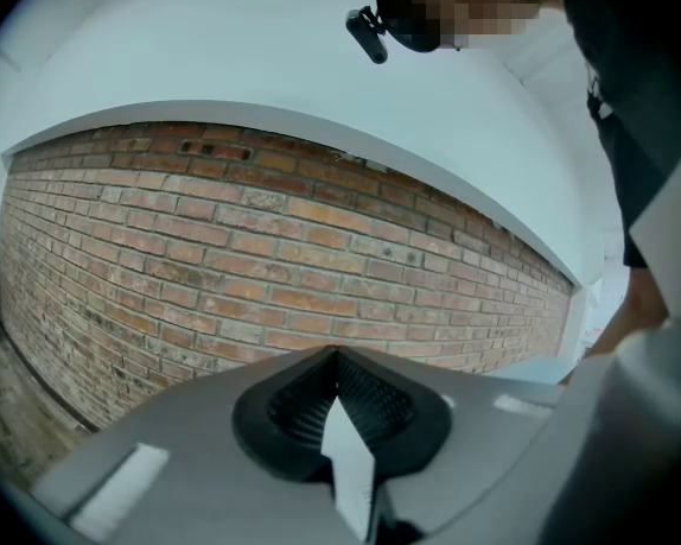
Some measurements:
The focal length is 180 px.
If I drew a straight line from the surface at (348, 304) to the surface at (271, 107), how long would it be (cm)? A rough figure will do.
About 48 cm
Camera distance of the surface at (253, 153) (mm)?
About 372 mm
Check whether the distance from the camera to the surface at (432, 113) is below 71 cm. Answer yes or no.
Yes
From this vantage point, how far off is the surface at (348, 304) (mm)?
About 464 mm
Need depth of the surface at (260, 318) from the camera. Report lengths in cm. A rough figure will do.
About 41 cm
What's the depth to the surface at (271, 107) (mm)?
About 258 mm
